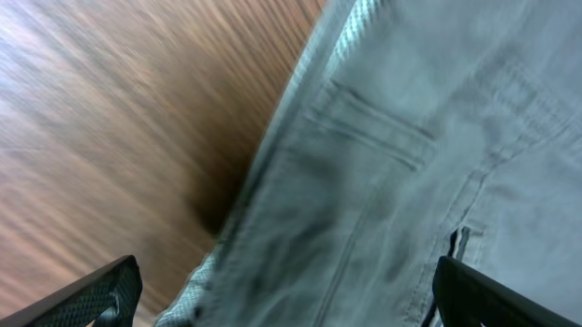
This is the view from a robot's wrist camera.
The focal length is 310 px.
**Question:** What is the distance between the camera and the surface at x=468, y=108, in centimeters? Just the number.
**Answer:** 13.8

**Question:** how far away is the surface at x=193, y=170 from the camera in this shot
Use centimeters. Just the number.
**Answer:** 11.6

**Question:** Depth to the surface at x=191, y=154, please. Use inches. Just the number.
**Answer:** 4.5

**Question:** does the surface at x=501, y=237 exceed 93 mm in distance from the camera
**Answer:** Yep.

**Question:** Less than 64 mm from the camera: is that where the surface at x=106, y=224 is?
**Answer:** Nope.

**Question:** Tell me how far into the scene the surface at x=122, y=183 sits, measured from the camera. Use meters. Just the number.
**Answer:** 0.111

